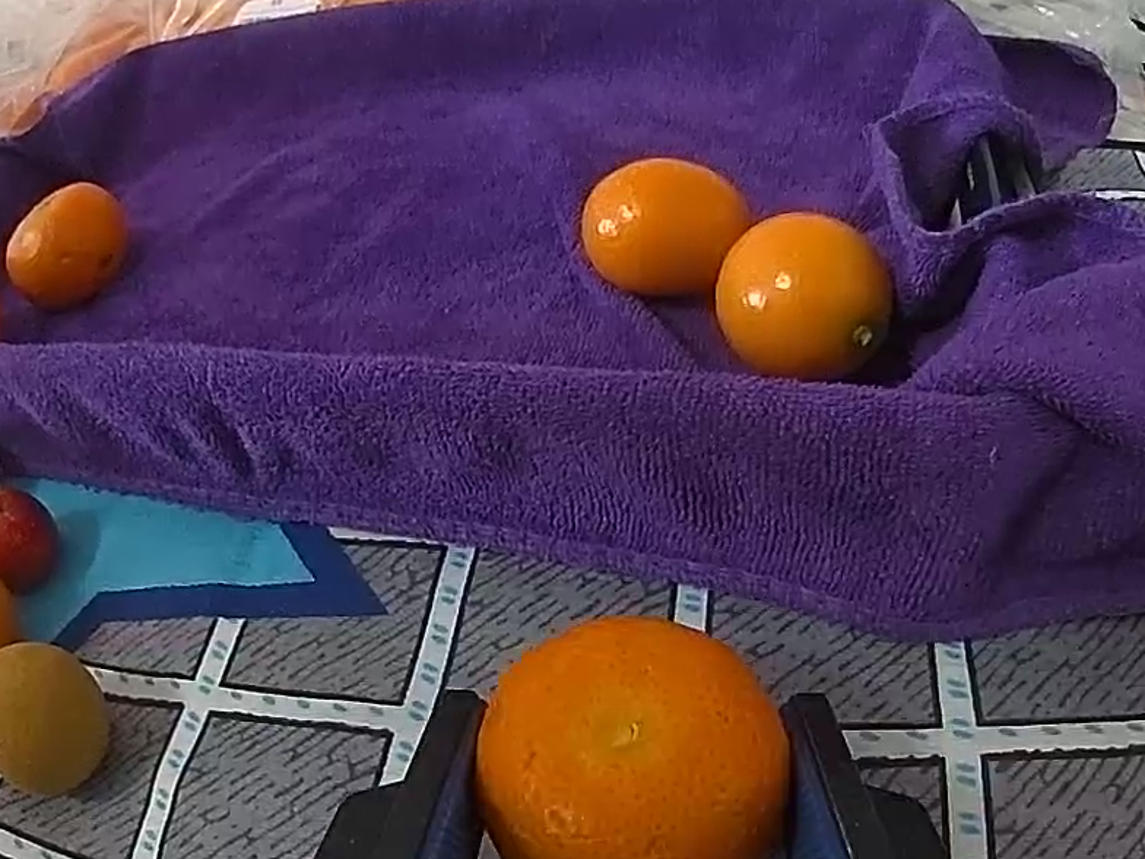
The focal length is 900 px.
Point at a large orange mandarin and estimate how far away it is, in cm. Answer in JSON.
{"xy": [634, 774], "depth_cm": 9.6}
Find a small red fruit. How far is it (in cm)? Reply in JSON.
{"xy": [10, 531], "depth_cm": 15.8}
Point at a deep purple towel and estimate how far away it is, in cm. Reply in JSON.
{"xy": [360, 320], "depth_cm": 20.7}
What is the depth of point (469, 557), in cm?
16.0
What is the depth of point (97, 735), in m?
0.131
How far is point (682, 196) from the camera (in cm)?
18.3
